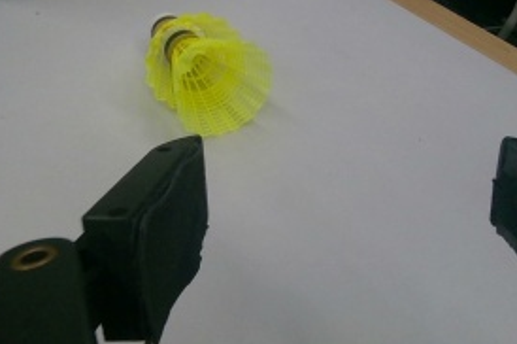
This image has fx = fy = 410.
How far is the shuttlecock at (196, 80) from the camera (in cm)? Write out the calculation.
Real span ≈ 6.4 cm
Edges: (173, 110), (237, 30)
Span in the image = √((237 − 173)² + (110 − 30)²) = 102 px
Distance from the camera = focal length × real span ÷ span in the image = 410 × 6.4 ÷ 102 = 25.7 cm
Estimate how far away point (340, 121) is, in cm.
29.8
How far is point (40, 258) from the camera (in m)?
0.06
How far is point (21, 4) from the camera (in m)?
0.30
